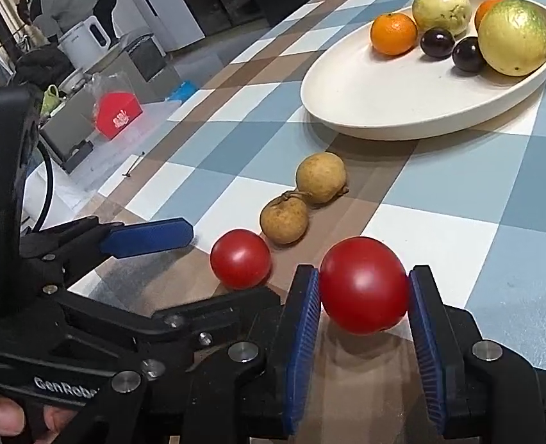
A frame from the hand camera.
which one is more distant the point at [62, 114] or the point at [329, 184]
the point at [62, 114]
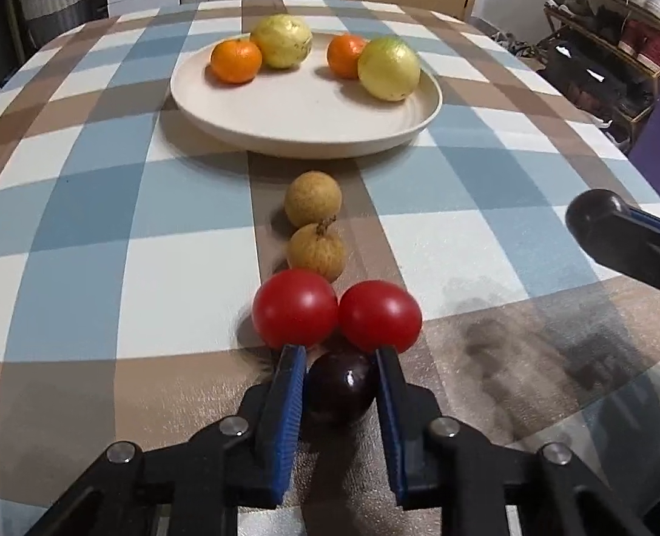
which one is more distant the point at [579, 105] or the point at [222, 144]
the point at [579, 105]
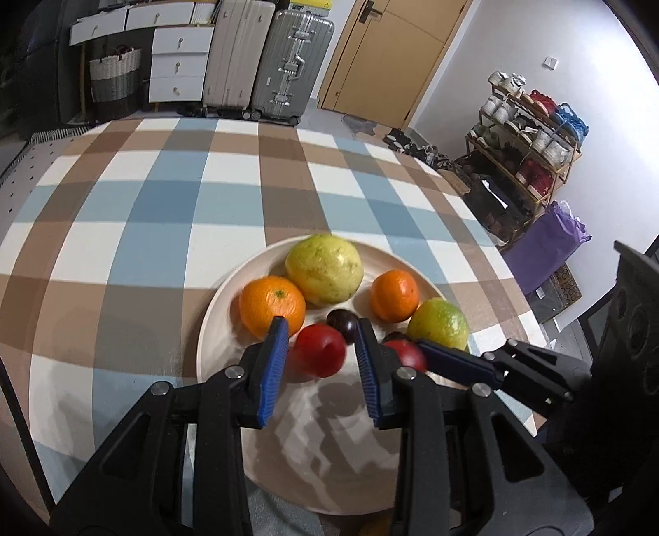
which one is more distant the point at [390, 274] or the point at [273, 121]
the point at [273, 121]
